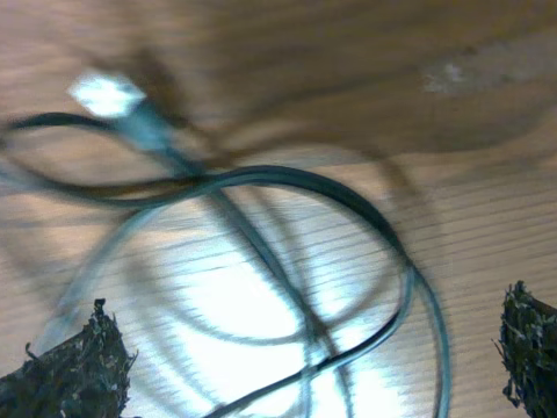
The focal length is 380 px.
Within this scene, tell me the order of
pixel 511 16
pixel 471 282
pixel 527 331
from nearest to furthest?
pixel 527 331 → pixel 511 16 → pixel 471 282

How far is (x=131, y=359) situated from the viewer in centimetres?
17.7

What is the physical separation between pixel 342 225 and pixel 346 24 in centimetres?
8.1

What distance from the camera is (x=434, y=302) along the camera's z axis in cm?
16.4

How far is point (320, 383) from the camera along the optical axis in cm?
17.4

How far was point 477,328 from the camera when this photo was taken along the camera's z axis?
0.164 m

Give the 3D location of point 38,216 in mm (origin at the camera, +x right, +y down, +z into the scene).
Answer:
(-103, 3, 167)

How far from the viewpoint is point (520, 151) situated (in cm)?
15.0

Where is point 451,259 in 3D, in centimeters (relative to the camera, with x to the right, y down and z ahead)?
(7.6, 2.2, 16.0)

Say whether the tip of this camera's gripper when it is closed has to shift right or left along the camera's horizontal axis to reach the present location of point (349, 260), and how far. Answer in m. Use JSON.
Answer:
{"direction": "right", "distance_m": 0.026}

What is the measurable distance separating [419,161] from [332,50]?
0.188 ft

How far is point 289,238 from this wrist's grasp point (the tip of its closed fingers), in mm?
71

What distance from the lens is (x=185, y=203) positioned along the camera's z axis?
16.3 centimetres

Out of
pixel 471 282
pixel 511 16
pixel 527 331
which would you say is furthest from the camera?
pixel 471 282

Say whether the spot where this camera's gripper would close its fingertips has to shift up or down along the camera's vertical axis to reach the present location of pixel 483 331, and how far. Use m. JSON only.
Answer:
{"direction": "down", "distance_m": 0.021}

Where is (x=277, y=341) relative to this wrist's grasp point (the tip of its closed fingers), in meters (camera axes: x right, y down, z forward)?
(-0.005, 0.026, 0.077)

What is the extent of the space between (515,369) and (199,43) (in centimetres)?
14.9

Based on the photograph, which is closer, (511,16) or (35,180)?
(511,16)

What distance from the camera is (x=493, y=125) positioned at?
0.487ft

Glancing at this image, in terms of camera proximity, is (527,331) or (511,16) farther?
(511,16)

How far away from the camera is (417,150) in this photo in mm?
152

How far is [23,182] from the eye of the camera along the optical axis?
0.165m

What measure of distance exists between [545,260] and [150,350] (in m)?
0.181

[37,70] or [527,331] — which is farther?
[37,70]

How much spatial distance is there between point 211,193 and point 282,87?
2.07 inches

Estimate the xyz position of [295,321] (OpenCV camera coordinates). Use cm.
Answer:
(0.8, 5.0, 16.9)

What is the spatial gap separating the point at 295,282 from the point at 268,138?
63 millimetres
